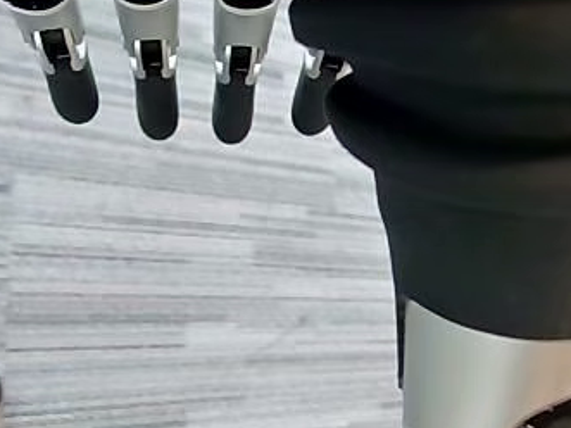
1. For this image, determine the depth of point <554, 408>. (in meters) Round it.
Approx. 0.07 m.
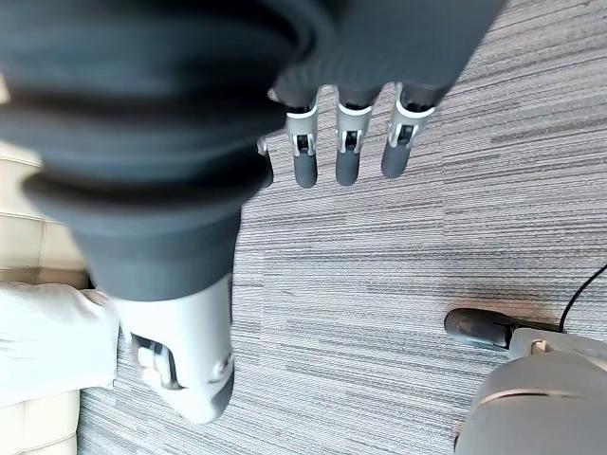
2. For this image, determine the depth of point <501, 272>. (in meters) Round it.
Approx. 0.54 m.
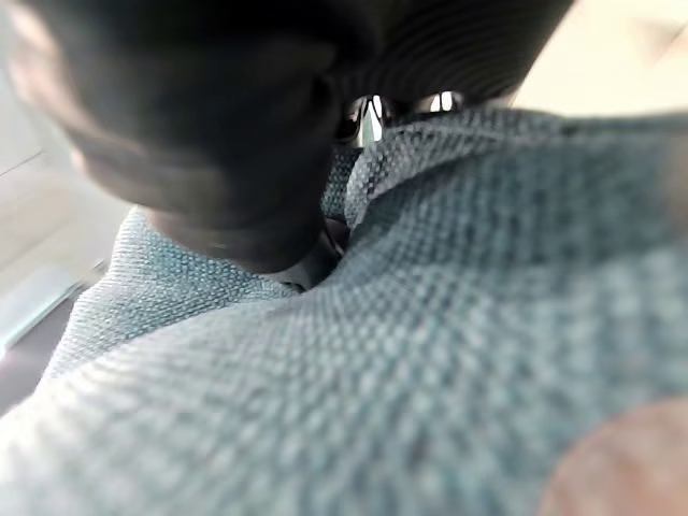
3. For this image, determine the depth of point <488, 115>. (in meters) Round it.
Approx. 0.07 m.
